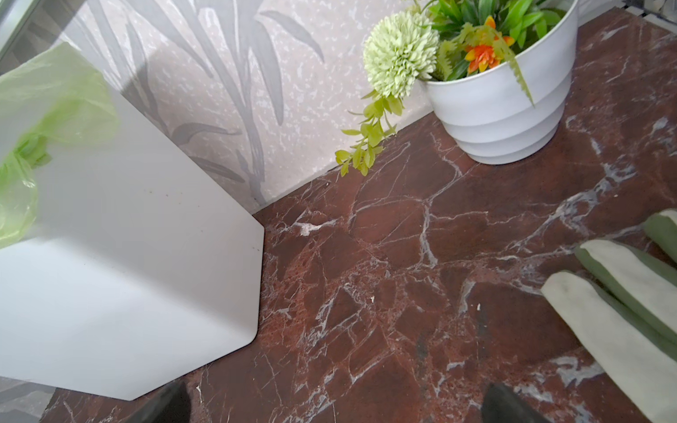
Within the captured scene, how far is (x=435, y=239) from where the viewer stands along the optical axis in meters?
0.313

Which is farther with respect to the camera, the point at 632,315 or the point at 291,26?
the point at 291,26

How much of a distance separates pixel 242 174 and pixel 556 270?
0.487 meters

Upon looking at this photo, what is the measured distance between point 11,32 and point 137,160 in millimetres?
230

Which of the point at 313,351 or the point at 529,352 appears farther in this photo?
the point at 313,351

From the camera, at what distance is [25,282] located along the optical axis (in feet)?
0.763

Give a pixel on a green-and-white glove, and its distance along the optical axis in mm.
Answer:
(654,317), 183 mm

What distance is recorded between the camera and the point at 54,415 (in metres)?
0.555

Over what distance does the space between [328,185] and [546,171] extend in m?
0.284

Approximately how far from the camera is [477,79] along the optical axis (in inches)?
9.35

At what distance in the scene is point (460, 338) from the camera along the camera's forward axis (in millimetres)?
246

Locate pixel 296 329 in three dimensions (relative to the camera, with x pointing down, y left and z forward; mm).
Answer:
(131, 50, 346)

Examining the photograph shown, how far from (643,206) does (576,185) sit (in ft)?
0.150

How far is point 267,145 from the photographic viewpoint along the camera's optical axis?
0.521 meters

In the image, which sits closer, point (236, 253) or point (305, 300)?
point (305, 300)

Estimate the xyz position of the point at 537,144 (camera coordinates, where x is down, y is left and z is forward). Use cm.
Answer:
(-6.0, -19.1, 29.7)

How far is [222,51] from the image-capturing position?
0.424 metres

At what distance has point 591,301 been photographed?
19.8 cm
